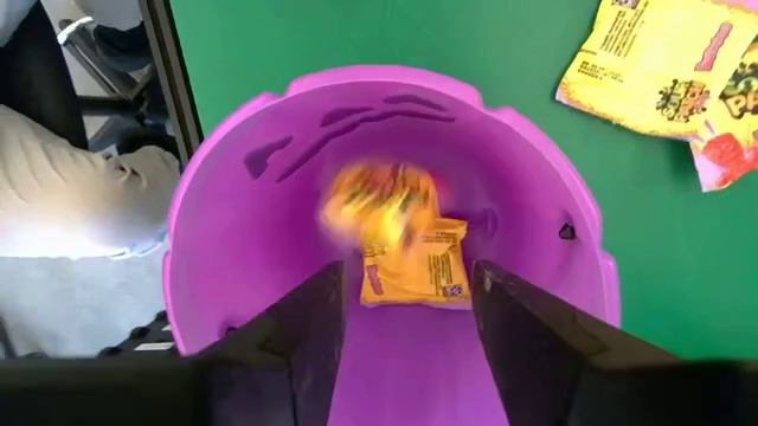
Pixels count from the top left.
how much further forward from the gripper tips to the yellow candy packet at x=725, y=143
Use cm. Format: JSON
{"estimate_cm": 11.4}

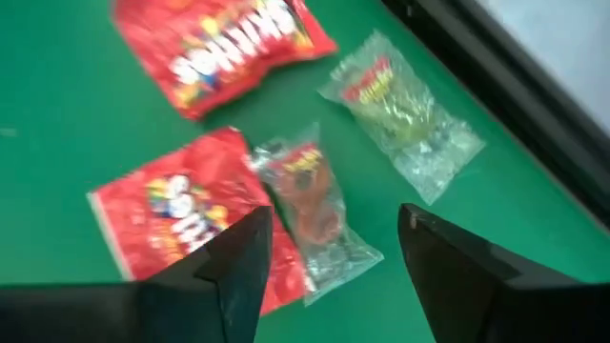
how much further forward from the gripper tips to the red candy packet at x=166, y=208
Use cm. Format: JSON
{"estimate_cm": 2.5}

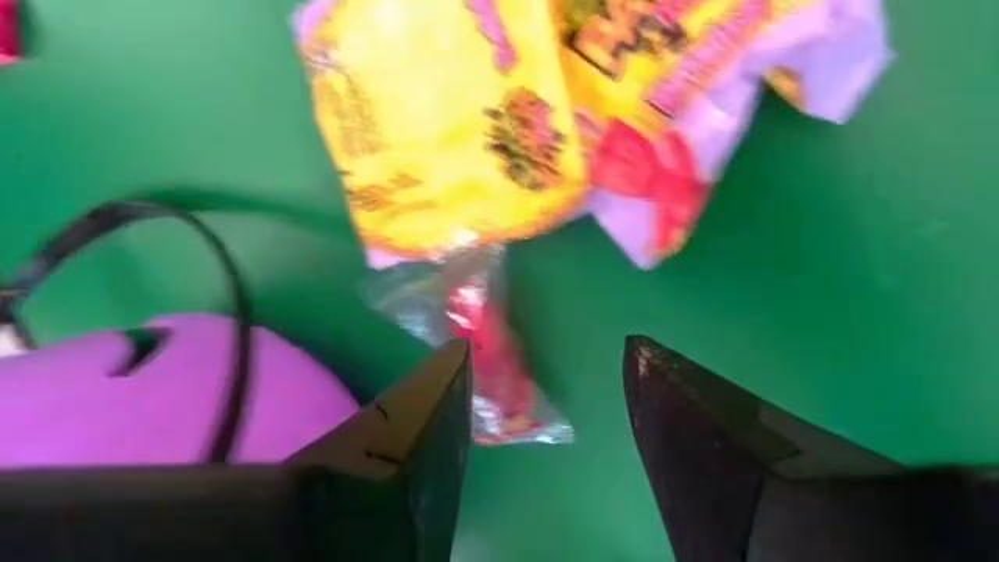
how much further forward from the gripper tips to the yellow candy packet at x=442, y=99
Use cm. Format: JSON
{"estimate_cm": 3.8}

